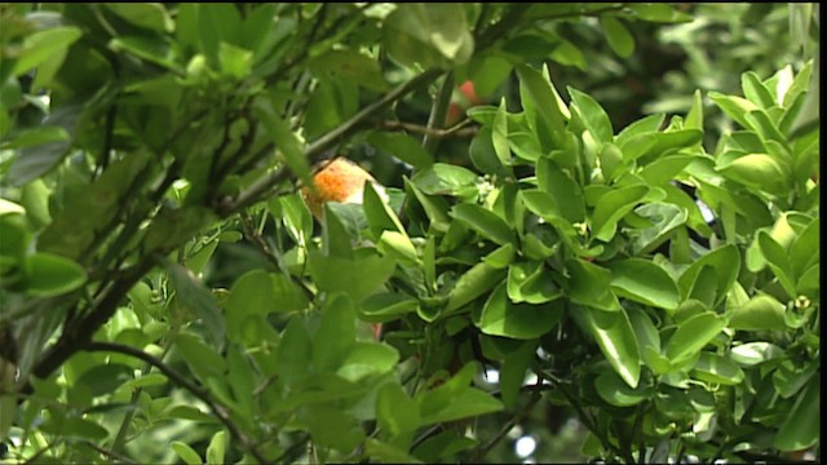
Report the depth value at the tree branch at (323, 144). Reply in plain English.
The depth of the tree branch at (323, 144) is 1.63 m.
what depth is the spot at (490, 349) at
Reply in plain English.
The estimated depth of the spot at (490, 349) from the camera is 2.04 m.
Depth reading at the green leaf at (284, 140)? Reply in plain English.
Looking through the camera, the green leaf at (284, 140) is about 1.53 m away.
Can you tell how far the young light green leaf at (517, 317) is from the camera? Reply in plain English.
Along the camera's viewing axis, the young light green leaf at (517, 317) is 2.02 m out.
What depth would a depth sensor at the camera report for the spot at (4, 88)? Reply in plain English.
From the lens, the spot at (4, 88) is about 1.50 m away.
